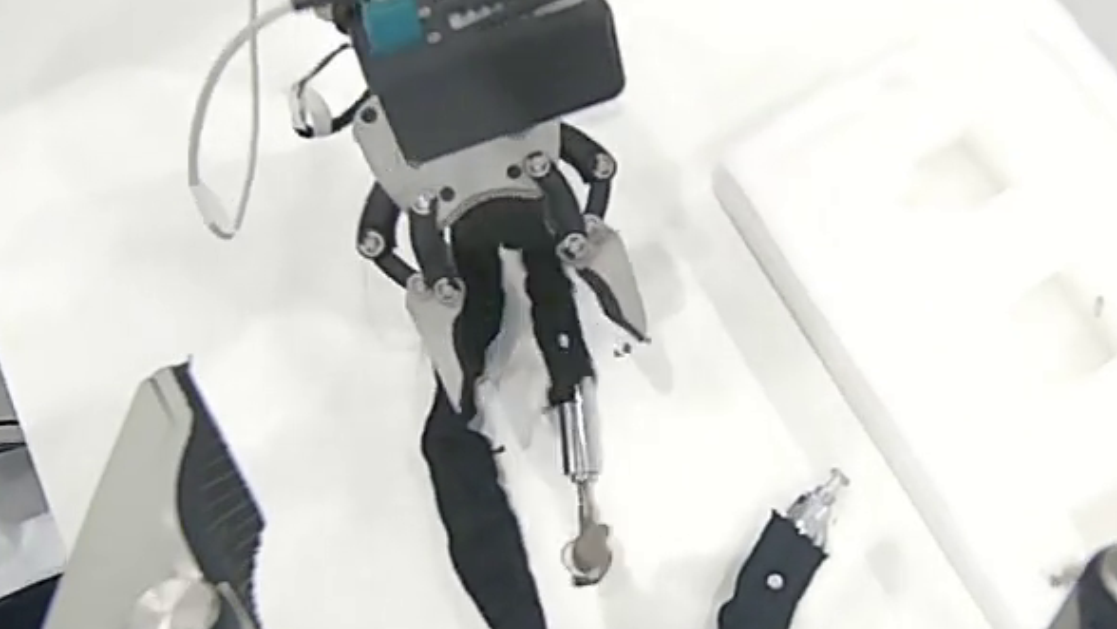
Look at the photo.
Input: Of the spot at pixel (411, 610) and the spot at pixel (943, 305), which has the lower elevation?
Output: the spot at pixel (411, 610)
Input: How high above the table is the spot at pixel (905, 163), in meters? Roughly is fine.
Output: approx. 0.03 meters
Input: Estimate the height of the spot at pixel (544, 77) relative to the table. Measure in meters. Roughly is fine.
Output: approx. 0.23 meters
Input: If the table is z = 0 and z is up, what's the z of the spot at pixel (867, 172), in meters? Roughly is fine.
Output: approx. 0.03 meters
